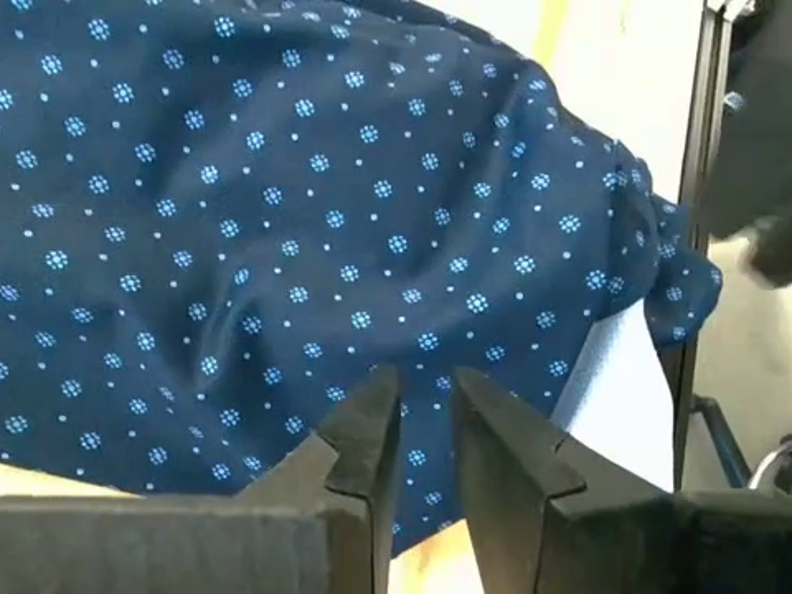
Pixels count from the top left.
**How far sideways must you move the gripper to be aligned with the navy cloth near 411,355?**
Left: 0.2 centimetres.

**How far ahead of the fingertips is the navy cloth near 411,355, measured along the gripper's pointing direction?**
3.3 centimetres.

